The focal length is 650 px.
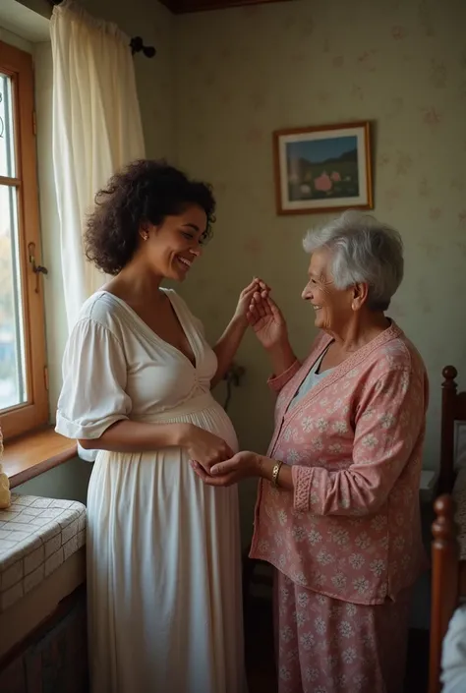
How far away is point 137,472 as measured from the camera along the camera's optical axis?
5.45 feet

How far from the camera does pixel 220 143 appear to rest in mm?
2691

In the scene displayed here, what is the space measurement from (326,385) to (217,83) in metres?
1.56

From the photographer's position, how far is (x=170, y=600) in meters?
1.67

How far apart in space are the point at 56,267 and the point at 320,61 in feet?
4.30

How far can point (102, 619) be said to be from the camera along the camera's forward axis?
170cm

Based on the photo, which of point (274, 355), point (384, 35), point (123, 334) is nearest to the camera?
point (123, 334)

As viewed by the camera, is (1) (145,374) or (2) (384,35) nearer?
(1) (145,374)

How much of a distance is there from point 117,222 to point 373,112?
4.16ft

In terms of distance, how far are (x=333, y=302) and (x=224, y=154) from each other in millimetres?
1256

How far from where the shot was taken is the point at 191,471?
167 cm

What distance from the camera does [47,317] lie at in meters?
2.12

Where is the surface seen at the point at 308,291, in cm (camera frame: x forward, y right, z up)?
(174, 20, 15)

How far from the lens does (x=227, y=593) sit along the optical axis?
1803mm

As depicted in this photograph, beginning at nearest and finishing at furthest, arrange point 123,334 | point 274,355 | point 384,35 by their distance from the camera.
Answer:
1. point 123,334
2. point 274,355
3. point 384,35

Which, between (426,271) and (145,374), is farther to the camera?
(426,271)

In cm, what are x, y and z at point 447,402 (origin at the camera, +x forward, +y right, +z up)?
(232, 76, -20)

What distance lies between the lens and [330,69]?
8.23ft

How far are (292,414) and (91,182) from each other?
3.00 feet

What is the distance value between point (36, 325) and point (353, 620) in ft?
4.18

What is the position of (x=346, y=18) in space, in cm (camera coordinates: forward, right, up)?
(247, 43, 124)

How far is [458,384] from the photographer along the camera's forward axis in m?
2.48

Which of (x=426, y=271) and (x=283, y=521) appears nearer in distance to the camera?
(x=283, y=521)
